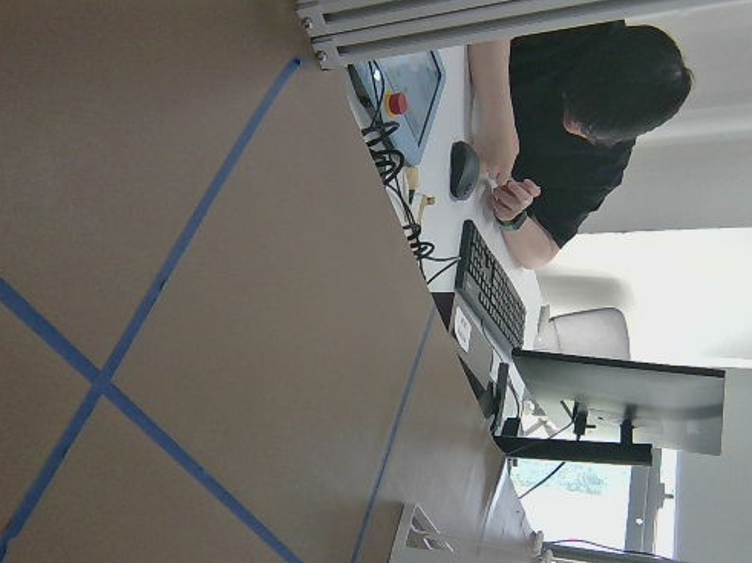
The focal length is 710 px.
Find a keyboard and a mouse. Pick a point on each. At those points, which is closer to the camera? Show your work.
Keyboard: at (484, 283), depth ≈ 141.7 cm
Mouse: at (463, 176), depth ≈ 127.0 cm
Compare the depths: 127.0 < 141.7
Closer: mouse
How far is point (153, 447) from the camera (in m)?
0.479
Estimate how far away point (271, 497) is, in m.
0.605
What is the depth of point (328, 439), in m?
0.693
